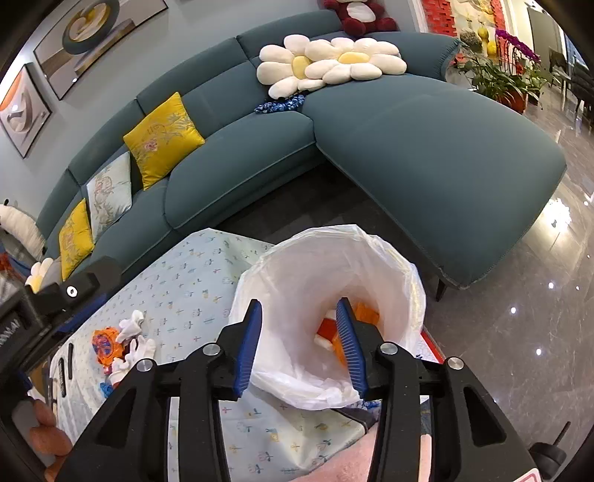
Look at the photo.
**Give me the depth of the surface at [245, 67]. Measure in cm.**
Roughly 102.5 centimetres from the viewpoint.

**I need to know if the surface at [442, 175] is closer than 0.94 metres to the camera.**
yep

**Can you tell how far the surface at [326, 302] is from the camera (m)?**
Maybe 0.476 metres.

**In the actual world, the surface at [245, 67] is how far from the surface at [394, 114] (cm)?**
I get 100.3 centimetres.

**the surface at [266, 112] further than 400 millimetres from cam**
yep

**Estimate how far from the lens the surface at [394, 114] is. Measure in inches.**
It's roughly 22.9 inches from the lens.

